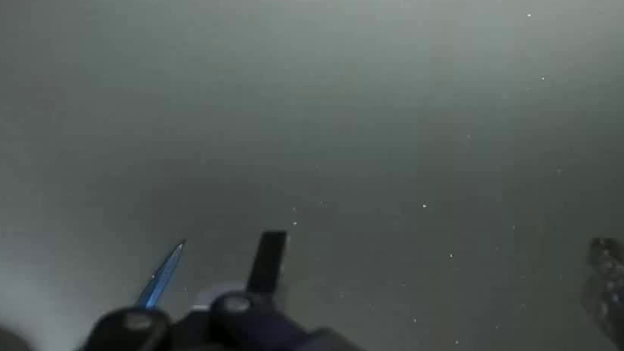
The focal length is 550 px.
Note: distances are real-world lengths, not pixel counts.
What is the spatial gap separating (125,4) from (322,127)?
0.174 meters

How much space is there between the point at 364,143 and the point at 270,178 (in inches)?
3.40

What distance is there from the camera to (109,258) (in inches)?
17.58

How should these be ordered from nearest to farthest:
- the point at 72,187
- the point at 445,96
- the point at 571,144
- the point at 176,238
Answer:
the point at 72,187
the point at 176,238
the point at 445,96
the point at 571,144

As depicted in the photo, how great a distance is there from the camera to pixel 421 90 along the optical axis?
1.577 ft

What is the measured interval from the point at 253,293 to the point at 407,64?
15.02 inches

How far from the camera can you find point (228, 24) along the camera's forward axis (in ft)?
1.413

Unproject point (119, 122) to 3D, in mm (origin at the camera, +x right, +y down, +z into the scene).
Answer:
(-145, -40, 427)

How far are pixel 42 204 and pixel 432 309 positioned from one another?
1.168ft

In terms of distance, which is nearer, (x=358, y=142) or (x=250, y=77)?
(x=250, y=77)

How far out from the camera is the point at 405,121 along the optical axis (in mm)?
483

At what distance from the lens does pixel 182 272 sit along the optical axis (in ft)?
1.521

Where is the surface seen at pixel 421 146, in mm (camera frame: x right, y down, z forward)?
(98, -26, 492)

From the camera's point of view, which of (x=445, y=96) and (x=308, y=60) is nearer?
(x=308, y=60)

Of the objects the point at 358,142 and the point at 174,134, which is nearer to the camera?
the point at 174,134

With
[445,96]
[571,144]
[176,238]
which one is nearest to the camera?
[176,238]

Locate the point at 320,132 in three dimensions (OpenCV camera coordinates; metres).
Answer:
(0.007, -0.036, 0.466)

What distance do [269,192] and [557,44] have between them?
29.6 centimetres

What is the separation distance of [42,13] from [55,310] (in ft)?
0.741

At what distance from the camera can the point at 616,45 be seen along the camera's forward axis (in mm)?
519

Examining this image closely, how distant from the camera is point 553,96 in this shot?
515mm

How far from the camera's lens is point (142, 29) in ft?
1.367

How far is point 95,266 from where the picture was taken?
44.5 cm
